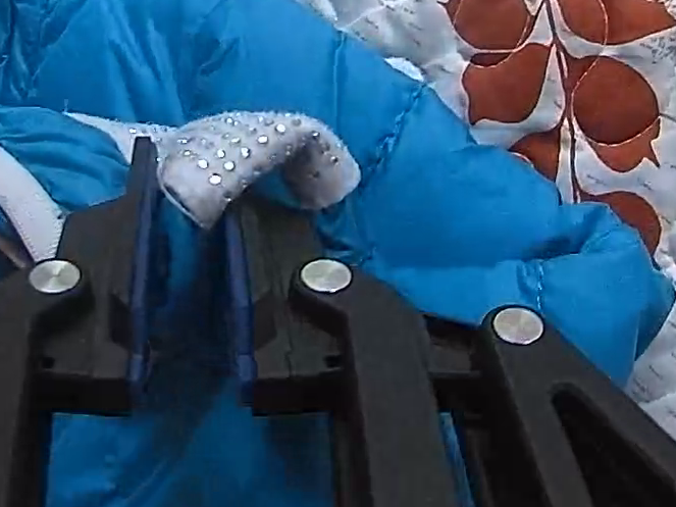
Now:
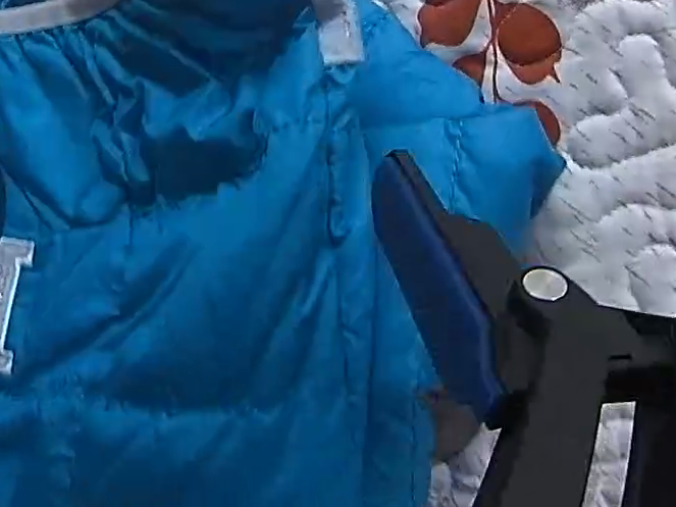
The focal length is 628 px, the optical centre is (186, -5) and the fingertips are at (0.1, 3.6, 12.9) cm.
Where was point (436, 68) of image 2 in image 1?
[498, 166]
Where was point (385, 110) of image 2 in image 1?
[437, 243]
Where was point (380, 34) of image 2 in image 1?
[416, 120]
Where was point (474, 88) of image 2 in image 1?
[551, 190]
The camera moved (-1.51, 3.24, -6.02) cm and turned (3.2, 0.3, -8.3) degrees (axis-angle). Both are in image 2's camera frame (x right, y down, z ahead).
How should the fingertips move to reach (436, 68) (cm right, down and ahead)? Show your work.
Same point in image 1: (498, 166)
Lens distortion: too large to triangulate
Estimated depth ≈ 17.6 cm
Right of the camera ≈ 7.5 cm
Down from the camera ≈ 2.2 cm
Offset = (right, down, depth) - fingertips = (7.5, 2.2, 17.6) - (0.1, 3.6, 12.9) = (7.4, -1.4, 4.7) cm
Between the fingers? no
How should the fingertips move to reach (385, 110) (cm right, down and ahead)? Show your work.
Same point in image 1: (437, 243)
Lens distortion: too large to triangulate
Estimated depth ≈ 16.9 cm
Right of the camera ≈ 5.6 cm
Down from the camera ≈ 3.2 cm
Offset = (right, down, depth) - fingertips = (5.6, 3.2, 16.9) - (0.1, 3.6, 12.9) = (5.5, -0.4, 4.0) cm
Between the fingers? no
